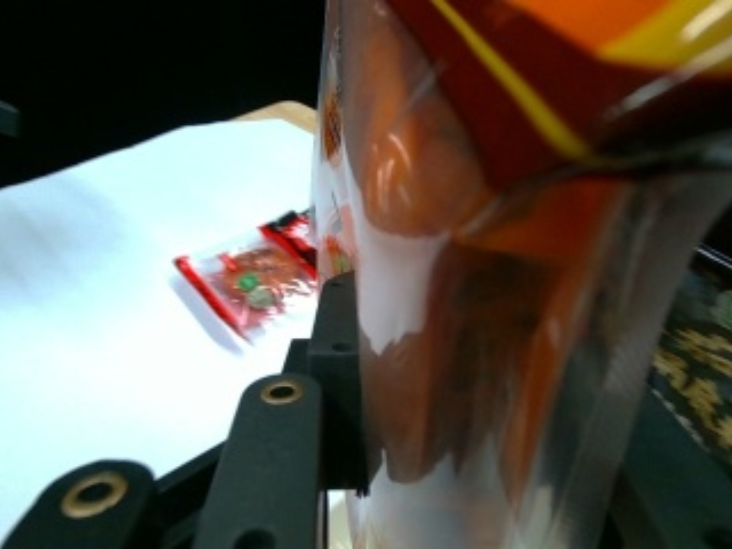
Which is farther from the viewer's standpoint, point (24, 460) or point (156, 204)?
point (156, 204)

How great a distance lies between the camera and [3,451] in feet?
1.060

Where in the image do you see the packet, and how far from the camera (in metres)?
[257, 280], 0.409 metres

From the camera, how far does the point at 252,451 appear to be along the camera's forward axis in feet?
0.208

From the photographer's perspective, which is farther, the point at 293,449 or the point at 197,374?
the point at 197,374

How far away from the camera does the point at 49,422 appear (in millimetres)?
338

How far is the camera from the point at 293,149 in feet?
2.040

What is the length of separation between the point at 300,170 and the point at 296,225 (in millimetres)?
127

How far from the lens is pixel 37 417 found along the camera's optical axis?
0.342m

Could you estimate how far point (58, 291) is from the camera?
0.434 m

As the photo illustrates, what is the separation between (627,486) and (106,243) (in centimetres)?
51.1

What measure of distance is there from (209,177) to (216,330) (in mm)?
241

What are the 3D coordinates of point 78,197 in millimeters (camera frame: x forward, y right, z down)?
(542, -310, -83)

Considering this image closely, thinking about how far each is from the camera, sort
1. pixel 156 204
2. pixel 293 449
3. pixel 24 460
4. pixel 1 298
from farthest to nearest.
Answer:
pixel 156 204 > pixel 1 298 > pixel 24 460 > pixel 293 449

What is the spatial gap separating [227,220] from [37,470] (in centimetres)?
27.2

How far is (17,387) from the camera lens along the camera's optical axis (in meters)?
0.360

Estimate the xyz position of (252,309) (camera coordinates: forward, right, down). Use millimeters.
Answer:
(396, -89, 28)

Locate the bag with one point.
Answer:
(511, 261)

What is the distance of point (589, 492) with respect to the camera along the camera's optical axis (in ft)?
0.195
